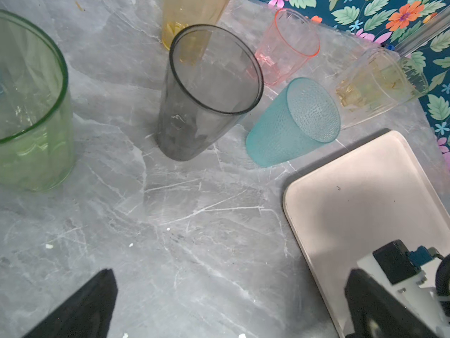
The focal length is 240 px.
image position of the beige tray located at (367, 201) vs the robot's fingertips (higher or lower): Higher
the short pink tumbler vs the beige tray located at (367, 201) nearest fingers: The short pink tumbler
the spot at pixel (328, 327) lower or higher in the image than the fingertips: Lower
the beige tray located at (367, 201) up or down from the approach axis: Down
